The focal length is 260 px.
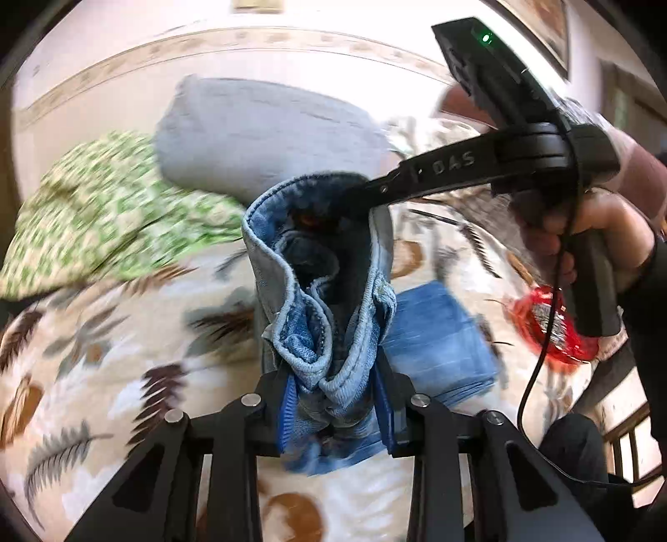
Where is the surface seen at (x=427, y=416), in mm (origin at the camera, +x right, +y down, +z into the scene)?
(29, 40, 67)

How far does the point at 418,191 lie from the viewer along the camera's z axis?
110 millimetres

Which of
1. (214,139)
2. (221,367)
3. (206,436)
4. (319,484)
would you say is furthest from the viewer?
(214,139)

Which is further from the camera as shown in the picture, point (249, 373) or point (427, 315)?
point (427, 315)

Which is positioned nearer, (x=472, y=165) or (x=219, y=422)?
(x=219, y=422)

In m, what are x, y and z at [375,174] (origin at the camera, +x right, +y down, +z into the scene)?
(0.119, -0.302, 0.637)

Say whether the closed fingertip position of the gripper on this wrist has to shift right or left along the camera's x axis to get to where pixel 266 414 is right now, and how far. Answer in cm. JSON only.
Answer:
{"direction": "left", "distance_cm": 2.1}

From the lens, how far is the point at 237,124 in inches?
18.51

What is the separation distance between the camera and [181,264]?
1.345 feet

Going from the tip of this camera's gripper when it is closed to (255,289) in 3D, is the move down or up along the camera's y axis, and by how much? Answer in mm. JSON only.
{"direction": "up", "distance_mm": 28}

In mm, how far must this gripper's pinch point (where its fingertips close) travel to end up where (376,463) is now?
167

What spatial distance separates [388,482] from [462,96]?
126.1 cm

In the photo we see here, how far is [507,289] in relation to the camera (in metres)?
0.461

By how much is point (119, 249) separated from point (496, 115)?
555mm

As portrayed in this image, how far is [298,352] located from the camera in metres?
0.098

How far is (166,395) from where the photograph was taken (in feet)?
0.755

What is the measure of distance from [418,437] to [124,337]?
0.388 m

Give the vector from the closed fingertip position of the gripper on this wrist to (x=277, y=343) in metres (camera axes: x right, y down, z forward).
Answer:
(-0.021, -0.012, -0.033)

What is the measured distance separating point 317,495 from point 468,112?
4.024 ft

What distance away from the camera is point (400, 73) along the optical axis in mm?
743

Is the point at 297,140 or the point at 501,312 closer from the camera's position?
the point at 501,312

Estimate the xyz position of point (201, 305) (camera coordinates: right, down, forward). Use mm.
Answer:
(-197, 30, 350)

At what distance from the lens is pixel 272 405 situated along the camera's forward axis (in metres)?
0.076

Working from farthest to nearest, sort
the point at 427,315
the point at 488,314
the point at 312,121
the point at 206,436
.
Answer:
the point at 312,121 → the point at 488,314 → the point at 427,315 → the point at 206,436

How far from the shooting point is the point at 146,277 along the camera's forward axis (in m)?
0.362

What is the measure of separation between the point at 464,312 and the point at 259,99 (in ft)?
2.103
